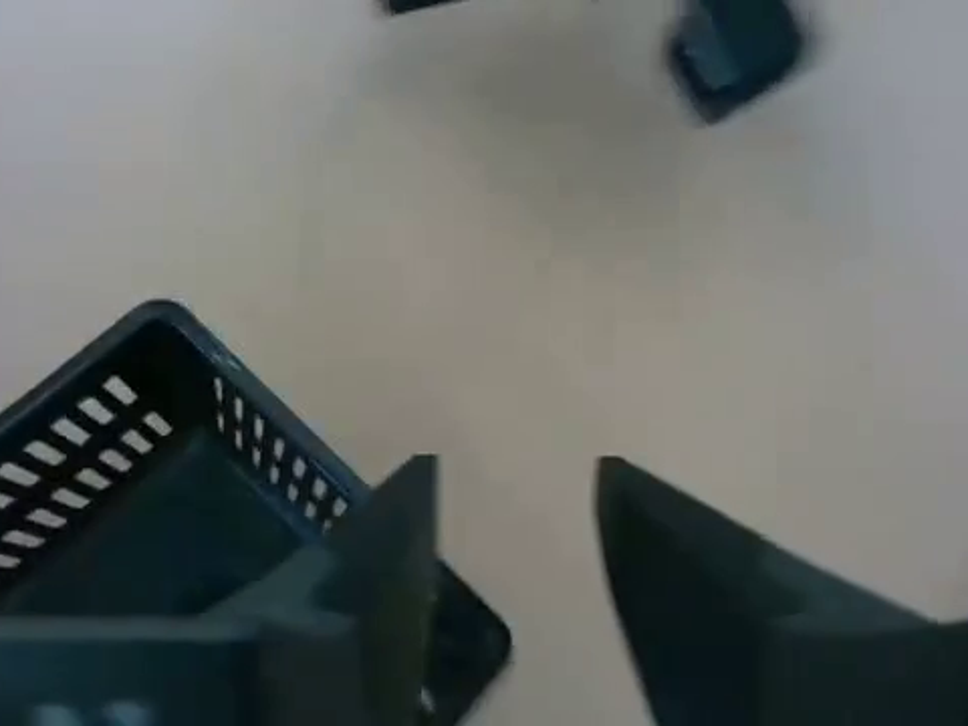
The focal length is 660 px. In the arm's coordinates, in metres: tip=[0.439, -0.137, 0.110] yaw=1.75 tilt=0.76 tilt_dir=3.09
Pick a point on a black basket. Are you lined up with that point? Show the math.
Black basket: pixel (146, 482)
Where the gripper would land if it went straight down: (425, 549)
Offset right in the picture ~ -0.082 m
Offset up in the picture ~ 0.017 m
Picture right, in the arm's axes = (cos(yaw), sin(yaw)) = (cos(1.75), sin(1.75)) = (-0.178, 0.984)
Picture up, in the arm's axes = (-sin(yaw), cos(yaw)) = (-0.984, -0.178)
Move = offset right * picture right + offset up * picture up = -0.082 * (-0.178, 0.984) + 0.017 * (-0.984, -0.178) = (-0.002, -0.084) m
New position = tip + move = (0.439, -0.137) + (-0.002, -0.084) = (0.437, -0.221) m
Length of the move = sqrt((-0.002)**2 + (-0.084)**2) = 0.084 m
Lined up (within 0.02 m)? 0.084 >= 0.02, so no
